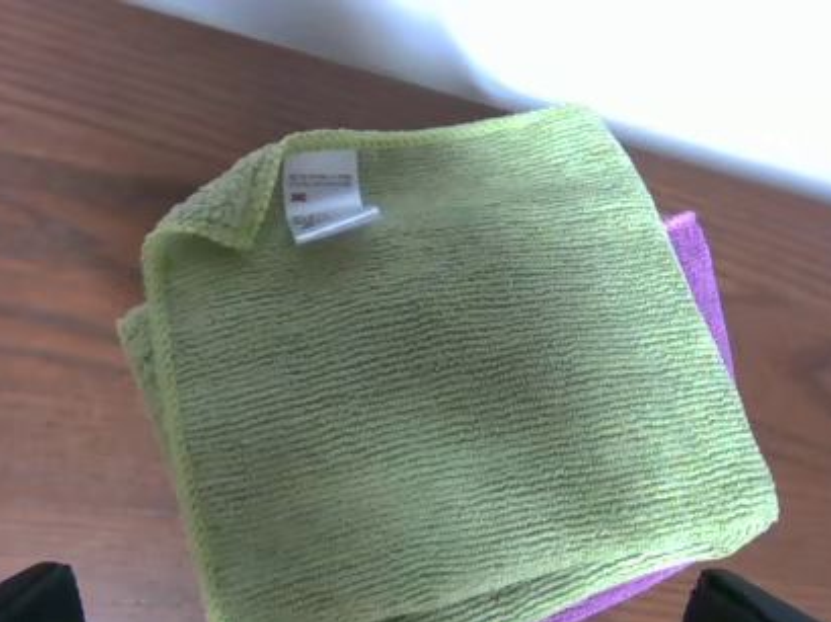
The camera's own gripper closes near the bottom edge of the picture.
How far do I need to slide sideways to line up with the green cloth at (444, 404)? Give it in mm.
Maybe 18 millimetres to the right.
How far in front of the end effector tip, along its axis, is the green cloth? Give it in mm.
Something like 69 millimetres.
